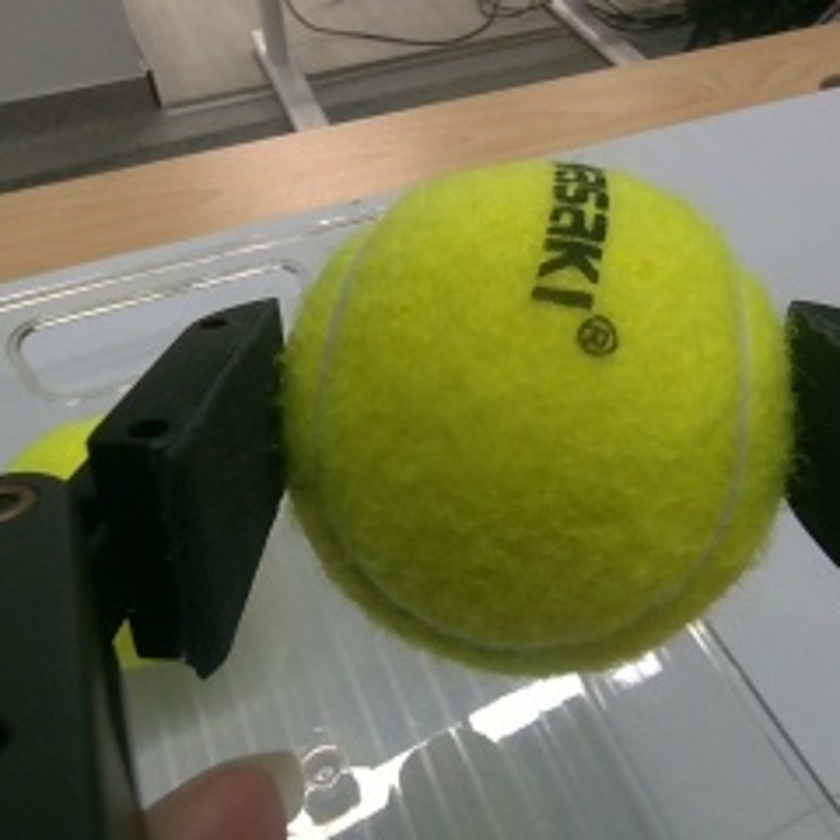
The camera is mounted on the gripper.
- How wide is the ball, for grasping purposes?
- Close to 7 cm.
